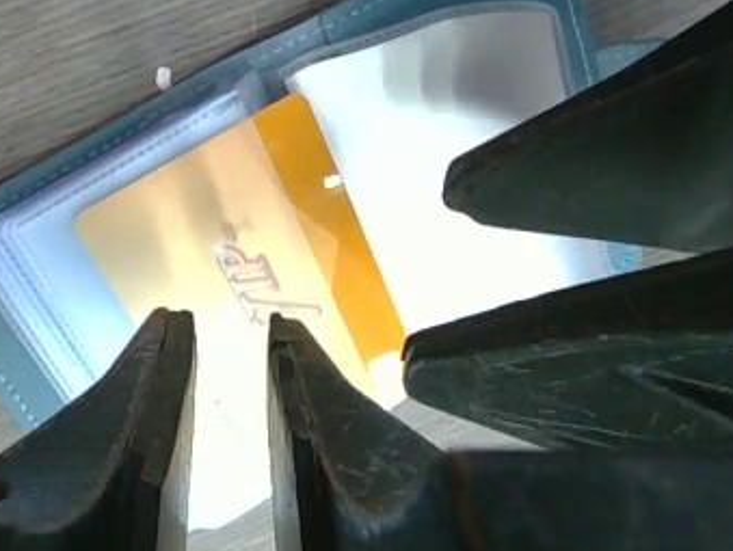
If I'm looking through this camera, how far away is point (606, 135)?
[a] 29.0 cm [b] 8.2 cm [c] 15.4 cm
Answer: c
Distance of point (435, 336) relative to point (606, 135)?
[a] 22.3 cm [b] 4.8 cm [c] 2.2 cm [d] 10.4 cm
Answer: b
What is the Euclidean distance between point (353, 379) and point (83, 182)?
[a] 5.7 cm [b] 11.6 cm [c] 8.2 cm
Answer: c
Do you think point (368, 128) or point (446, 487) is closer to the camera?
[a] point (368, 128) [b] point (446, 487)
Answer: b
